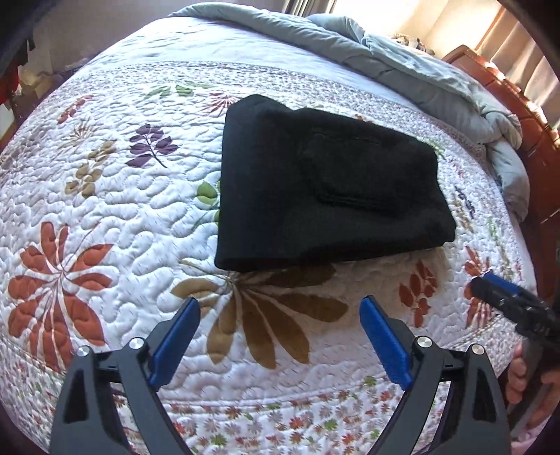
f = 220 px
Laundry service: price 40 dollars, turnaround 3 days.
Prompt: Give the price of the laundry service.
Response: 40 dollars

Prompt: Is the surface at 447,131 nearer the camera than the surface at 354,284 is? Yes or no?
Response: no

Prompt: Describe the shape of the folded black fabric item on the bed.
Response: It is roughly a four-sided shape with soft, rounded corners.

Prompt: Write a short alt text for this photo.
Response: A folded black garment lies on a floral bedspread in front of black and blue gripper fingers.

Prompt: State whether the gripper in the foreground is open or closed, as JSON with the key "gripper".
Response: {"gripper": "open"}

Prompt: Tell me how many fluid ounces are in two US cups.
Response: Two US cups contain 16 US fluid ounces.

